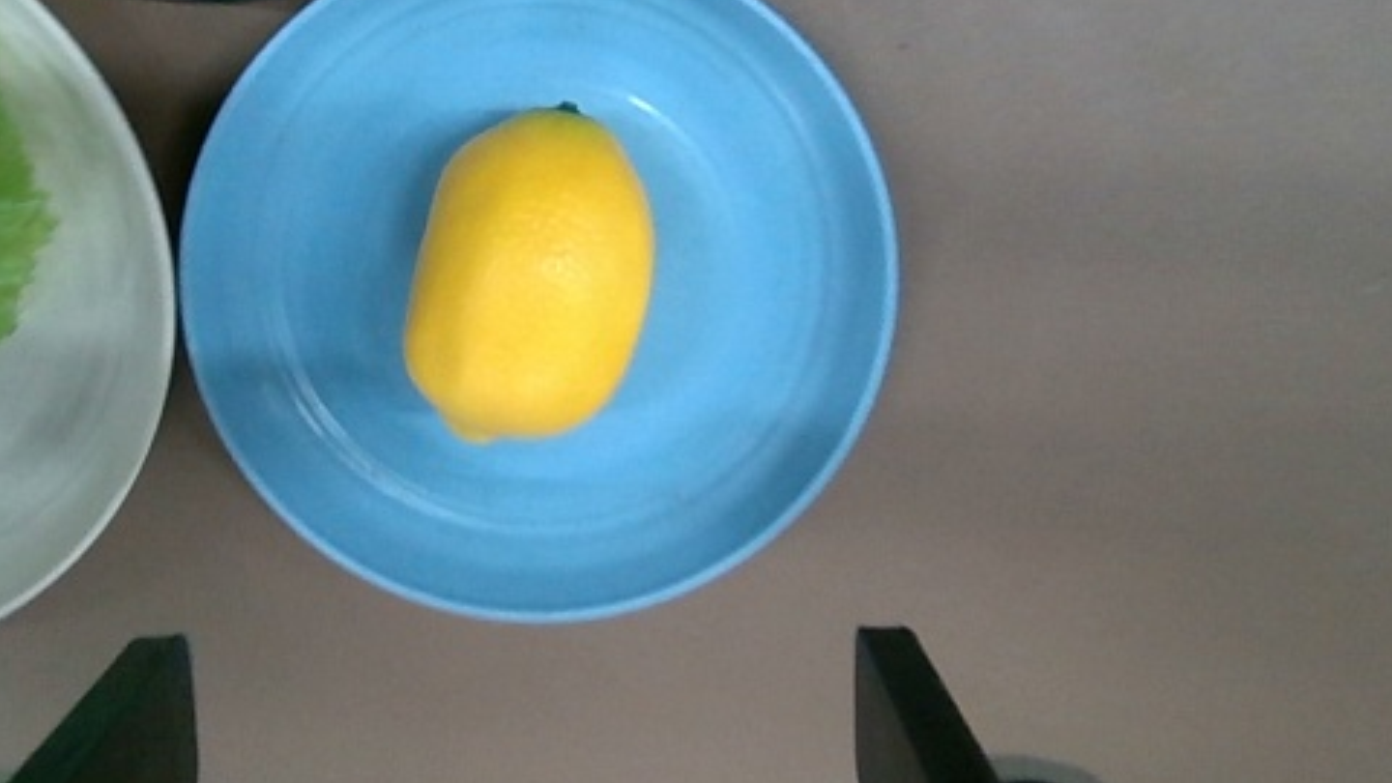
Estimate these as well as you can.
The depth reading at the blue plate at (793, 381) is 335 mm.
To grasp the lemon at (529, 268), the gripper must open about 59 mm.
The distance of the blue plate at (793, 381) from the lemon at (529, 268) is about 102 mm.
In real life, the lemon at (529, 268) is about 87 mm long.
